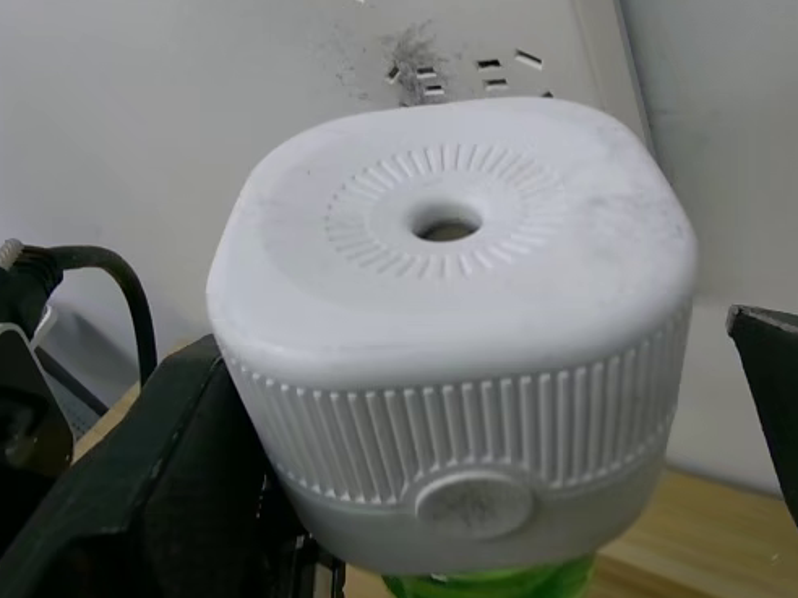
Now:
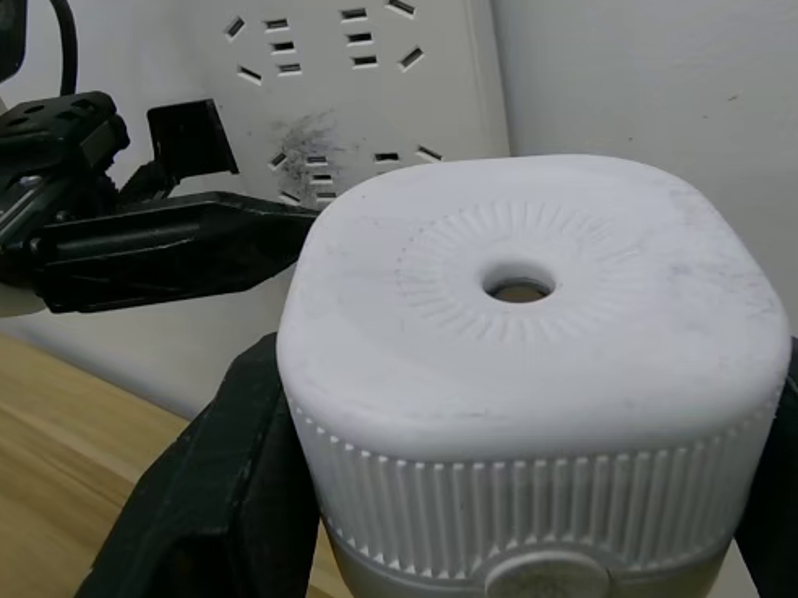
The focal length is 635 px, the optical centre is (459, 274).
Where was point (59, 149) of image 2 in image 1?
moved
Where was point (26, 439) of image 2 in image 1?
hidden
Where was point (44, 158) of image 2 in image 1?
moved
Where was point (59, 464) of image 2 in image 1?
hidden
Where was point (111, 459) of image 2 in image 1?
hidden
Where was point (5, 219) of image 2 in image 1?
moved
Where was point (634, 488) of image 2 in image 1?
on the gripper
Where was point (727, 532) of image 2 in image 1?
on the gripper
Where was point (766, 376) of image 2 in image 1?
on the gripper
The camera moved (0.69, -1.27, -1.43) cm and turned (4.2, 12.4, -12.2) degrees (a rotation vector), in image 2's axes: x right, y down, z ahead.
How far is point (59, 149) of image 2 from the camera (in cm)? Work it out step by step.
In image 1: it moved, so can't triangulate
Depth by eye ≈ 16.1 cm
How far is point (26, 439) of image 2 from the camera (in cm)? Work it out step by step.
In image 1: hidden, so can't triangulate
Depth by eye ≈ 44.4 cm
